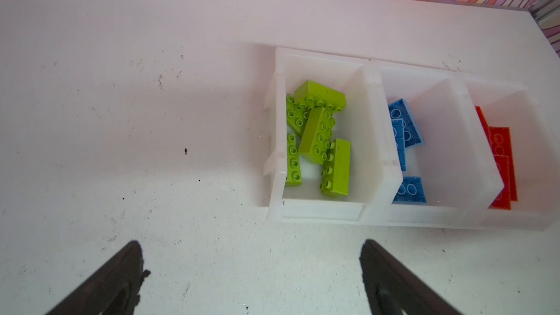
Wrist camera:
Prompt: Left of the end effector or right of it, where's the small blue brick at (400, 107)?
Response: Right

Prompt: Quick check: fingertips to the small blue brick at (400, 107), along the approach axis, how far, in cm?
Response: ~24.1 centimetres

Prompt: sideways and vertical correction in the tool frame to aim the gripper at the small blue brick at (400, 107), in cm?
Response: 22.1 centimetres to the right, 3.6 centimetres down

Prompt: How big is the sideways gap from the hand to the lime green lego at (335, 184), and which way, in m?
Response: 0.101 metres to the right

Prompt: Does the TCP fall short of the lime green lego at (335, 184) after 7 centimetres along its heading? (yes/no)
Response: Yes

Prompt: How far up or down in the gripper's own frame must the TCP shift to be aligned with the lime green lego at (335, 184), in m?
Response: 0.087 metres down

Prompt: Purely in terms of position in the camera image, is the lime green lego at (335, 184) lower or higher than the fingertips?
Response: Higher

